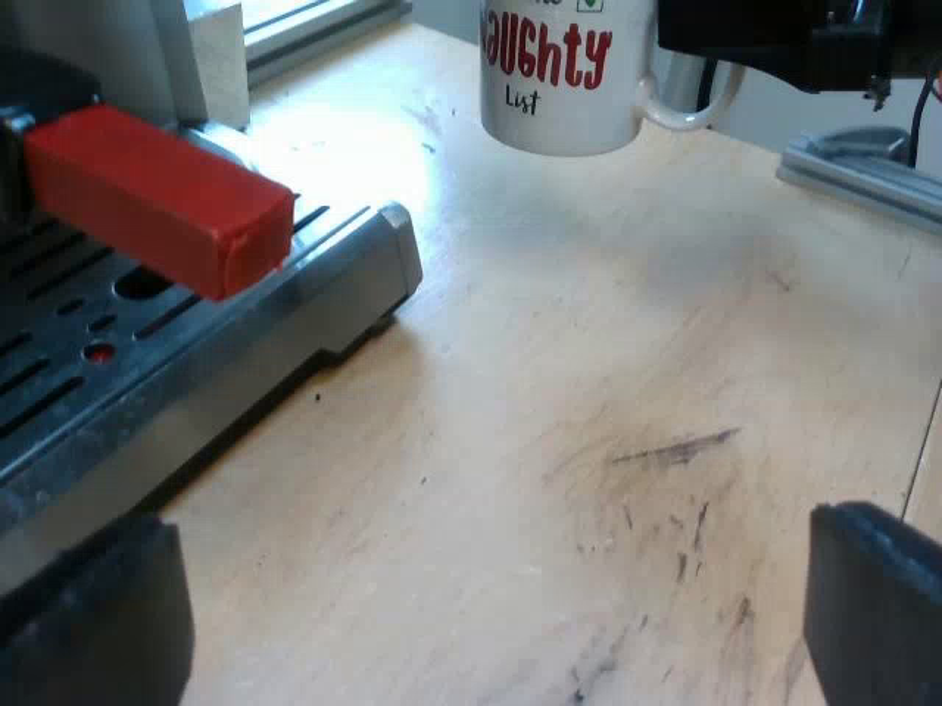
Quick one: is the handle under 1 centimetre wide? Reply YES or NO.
NO
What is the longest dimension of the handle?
4.9 centimetres
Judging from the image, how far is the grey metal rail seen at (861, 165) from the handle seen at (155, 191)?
53.5 centimetres
